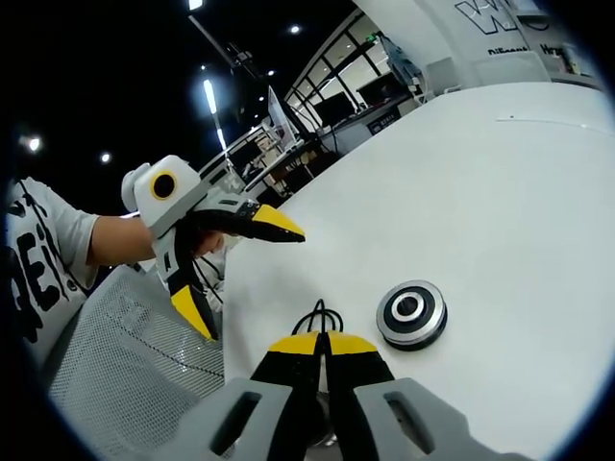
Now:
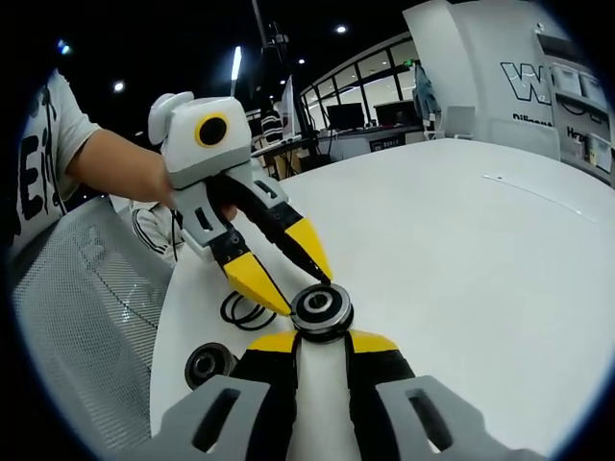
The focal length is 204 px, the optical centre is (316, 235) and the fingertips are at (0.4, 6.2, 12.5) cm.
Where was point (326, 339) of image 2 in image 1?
[422, 347]
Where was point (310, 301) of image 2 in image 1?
[398, 306]
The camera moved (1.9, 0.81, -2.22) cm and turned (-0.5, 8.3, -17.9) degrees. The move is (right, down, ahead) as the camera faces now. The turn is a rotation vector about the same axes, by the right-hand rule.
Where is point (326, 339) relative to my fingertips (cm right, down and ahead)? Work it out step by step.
In image 1: (422, 347)
Lens distortion: too large to triangulate
Depth by eye ≈ 11.9 cm
Right of the camera ≈ 0.7 cm
Down from the camera ≈ 6.7 cm
From the fingertips = (right, down, depth) - fingertips = (0.7, 6.7, 11.9) - (0.4, 6.2, 12.5) = (0.3, 0.5, -0.6) cm
Between the fingers? yes
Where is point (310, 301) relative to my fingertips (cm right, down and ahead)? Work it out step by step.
In image 1: (398, 306)
Lens distortion: too large to triangulate
Depth by eye ≈ 13.2 cm
Right of the camera = (x - centre x) · depth / focal length = (310 - 316) · 13.2 / 204 = -0.4 cm
Down from the camera = (y - centre y) · depth / focal length = (301 - 235) · 13.2 / 204 = 4.3 cm
From the fingertips = (right, down, depth) - fingertips = (-0.4, 4.3, 13.2) - (0.4, 6.2, 12.5) = (-0.8, -1.9, 0.7) cm
Between the fingers? maybe
